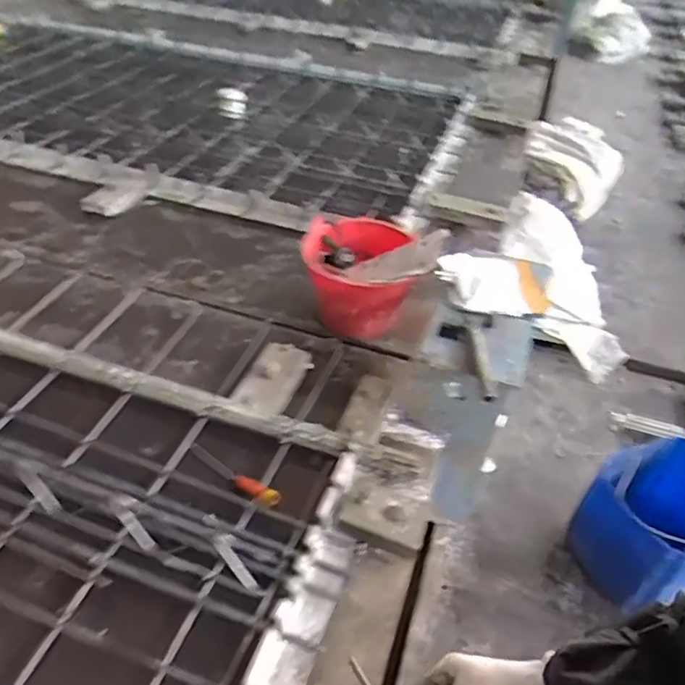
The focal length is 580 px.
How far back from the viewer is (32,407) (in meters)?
1.28

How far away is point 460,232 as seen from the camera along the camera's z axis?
221.0 cm

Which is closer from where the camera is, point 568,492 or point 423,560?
point 423,560

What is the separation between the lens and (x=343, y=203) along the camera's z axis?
2264mm

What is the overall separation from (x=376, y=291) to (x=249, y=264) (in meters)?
0.59

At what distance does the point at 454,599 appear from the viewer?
1498 millimetres

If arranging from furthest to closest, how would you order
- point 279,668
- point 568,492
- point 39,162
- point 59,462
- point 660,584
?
point 39,162, point 568,492, point 660,584, point 59,462, point 279,668

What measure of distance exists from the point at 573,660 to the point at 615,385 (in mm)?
2055

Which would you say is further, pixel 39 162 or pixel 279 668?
pixel 39 162

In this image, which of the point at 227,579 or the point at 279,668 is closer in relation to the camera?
the point at 279,668

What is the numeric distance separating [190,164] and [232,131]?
0.29m

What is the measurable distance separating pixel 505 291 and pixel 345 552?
0.76 m

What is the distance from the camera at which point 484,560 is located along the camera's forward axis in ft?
5.26

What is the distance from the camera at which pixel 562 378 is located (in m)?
2.21

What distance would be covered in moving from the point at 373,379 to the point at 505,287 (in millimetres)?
415

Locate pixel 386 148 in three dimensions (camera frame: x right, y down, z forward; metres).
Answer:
(0.184, -0.816, 2.430)

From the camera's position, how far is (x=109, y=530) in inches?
41.10

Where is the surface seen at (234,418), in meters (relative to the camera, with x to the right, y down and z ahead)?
(-0.245, 0.173, 1.306)

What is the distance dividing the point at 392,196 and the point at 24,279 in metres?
1.31

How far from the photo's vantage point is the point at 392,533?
41.89 inches

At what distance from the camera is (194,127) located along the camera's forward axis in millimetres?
2358

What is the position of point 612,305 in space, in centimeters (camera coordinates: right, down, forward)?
(119.3, -16.5, 255.3)

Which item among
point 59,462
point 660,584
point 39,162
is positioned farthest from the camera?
point 39,162
